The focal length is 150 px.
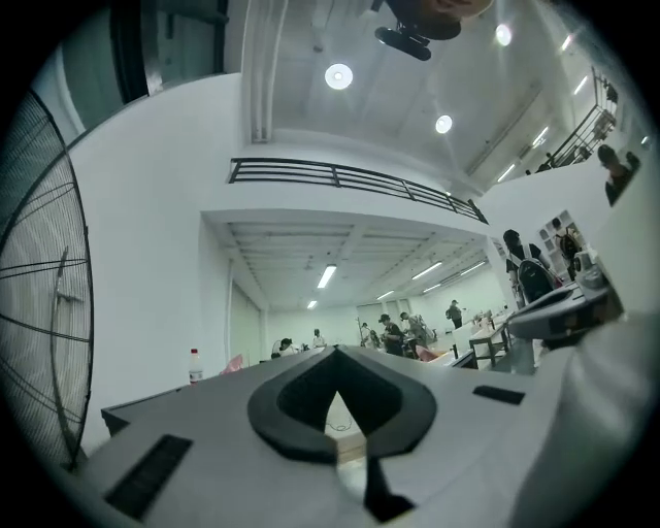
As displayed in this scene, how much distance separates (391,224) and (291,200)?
1.404 m

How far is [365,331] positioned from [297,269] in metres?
3.891

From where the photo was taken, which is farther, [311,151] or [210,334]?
[311,151]

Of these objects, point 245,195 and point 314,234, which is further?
point 314,234

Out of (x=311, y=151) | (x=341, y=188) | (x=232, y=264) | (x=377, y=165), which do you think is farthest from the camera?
(x=377, y=165)

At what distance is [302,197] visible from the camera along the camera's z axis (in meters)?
1.684

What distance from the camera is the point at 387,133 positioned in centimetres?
278.0

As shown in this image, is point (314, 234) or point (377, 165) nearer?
point (314, 234)

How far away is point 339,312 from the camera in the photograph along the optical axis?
19.192 feet

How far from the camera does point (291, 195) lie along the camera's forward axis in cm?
165.4

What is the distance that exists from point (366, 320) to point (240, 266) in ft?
16.270

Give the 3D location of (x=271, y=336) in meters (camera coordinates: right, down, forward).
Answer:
(-2.118, 2.441, 4.967)

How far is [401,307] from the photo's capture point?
226.58 inches

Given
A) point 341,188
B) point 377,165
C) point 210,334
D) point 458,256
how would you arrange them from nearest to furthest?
point 210,334
point 341,188
point 377,165
point 458,256

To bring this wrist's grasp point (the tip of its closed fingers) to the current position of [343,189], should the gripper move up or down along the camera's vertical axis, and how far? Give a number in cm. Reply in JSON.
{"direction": "up", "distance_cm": 109.4}

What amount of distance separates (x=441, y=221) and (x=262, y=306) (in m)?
5.566

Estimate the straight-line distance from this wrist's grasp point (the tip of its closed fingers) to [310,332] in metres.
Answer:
5.832

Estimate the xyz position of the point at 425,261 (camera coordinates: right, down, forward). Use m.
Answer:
(2.808, -0.179, 4.249)

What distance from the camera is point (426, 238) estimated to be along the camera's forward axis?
122.35 inches

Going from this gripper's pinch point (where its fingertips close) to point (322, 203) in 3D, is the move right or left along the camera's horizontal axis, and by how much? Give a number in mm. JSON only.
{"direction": "left", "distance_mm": 122}

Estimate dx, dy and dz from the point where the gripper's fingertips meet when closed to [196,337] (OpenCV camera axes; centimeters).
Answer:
(-128.2, 61.0, 99.2)

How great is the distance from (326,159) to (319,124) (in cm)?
81.1

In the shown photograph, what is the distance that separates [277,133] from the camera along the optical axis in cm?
254.7

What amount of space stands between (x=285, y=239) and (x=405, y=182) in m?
2.679

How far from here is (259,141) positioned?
102.62 inches

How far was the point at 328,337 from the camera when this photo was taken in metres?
5.430

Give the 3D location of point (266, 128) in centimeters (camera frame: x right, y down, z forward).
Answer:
(-134.6, -286.3, 240.2)
